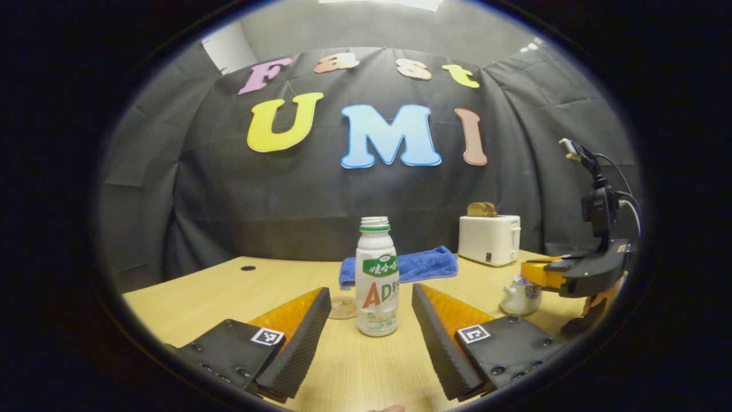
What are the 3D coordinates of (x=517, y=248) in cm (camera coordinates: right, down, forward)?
(46.7, 13.3, 40.7)

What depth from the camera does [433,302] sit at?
0.106 metres

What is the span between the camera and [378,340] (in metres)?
0.202

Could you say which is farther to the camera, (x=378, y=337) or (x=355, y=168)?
(x=355, y=168)

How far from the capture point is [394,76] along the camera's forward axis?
0.645m

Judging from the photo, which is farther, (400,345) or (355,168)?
(355,168)

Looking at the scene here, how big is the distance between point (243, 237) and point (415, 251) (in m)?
0.707

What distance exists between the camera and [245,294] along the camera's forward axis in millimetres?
330

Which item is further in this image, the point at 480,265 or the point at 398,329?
the point at 480,265

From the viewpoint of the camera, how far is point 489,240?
0.462m

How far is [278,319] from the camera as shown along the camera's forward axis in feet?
0.272

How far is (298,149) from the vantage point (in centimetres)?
64.0

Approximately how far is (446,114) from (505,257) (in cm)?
69.4

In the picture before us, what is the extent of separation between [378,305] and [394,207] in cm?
47.4

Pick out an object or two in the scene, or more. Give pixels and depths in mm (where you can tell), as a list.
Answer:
- water bottle [377,277]
- coaster [343,308]: 307 mm
- teapot [519,297]
- white toaster [490,240]: 456 mm
- blue towel [409,266]: 471 mm

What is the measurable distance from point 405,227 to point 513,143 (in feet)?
2.620

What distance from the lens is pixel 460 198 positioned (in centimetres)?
65.8

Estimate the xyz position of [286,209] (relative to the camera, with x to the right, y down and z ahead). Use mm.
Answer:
(-300, -6, 643)
